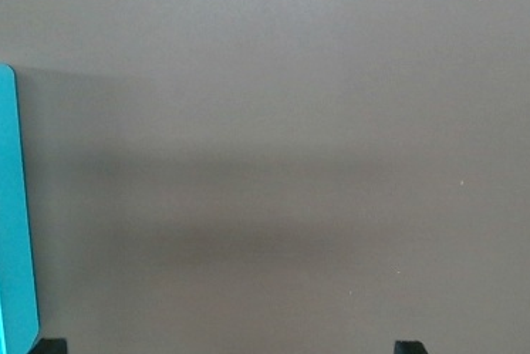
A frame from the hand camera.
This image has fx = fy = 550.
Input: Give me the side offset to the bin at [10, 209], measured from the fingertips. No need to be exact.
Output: 24cm left
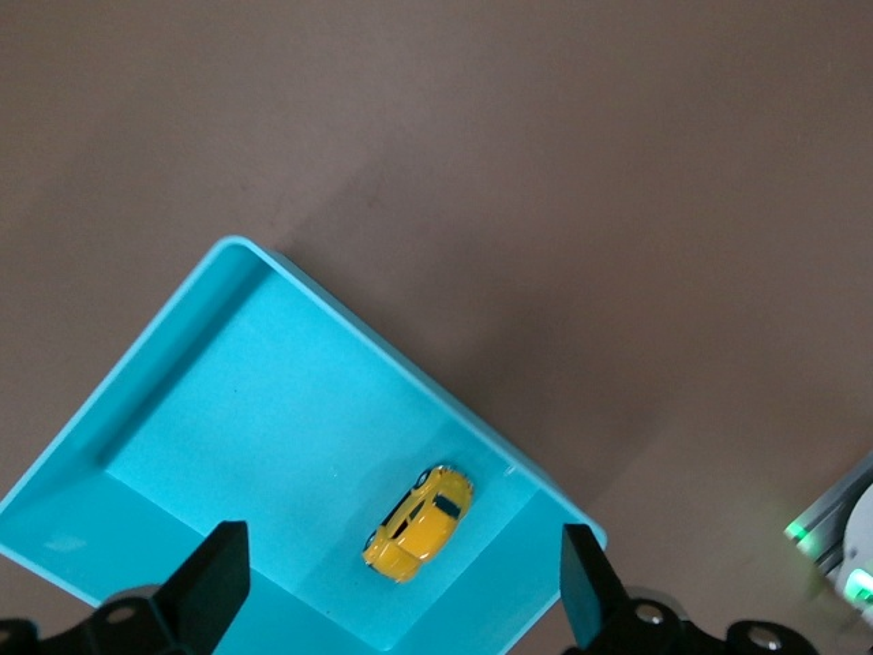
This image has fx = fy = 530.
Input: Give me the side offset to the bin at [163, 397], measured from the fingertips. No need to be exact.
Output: 20cm left
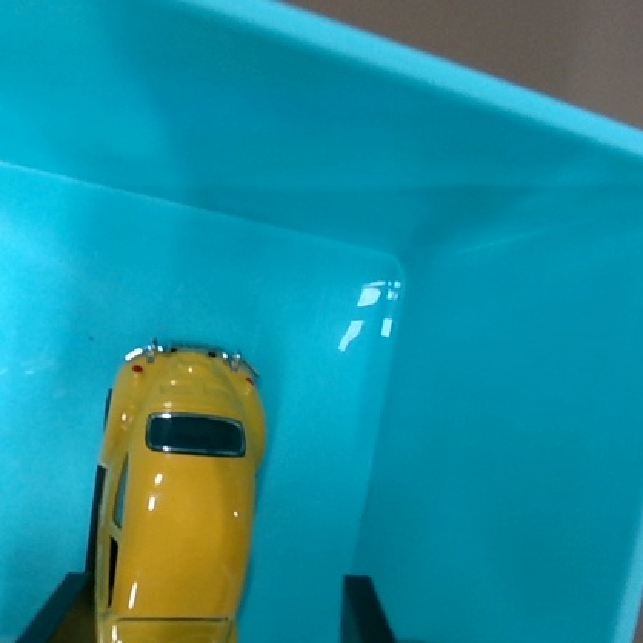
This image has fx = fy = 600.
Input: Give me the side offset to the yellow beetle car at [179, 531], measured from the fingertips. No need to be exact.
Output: 1cm left
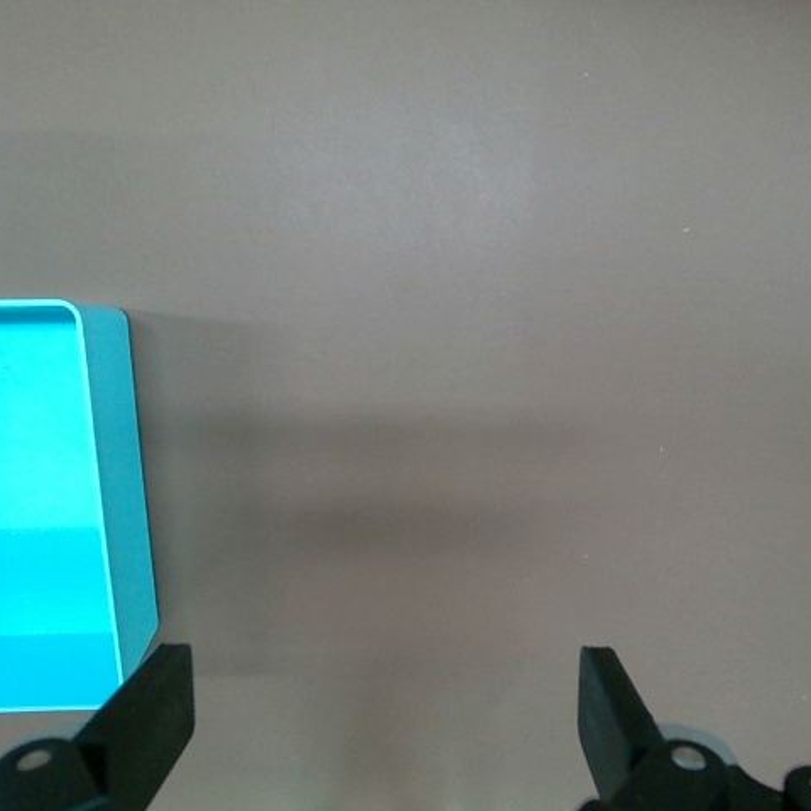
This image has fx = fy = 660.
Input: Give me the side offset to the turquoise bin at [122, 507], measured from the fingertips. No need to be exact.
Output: 24cm left
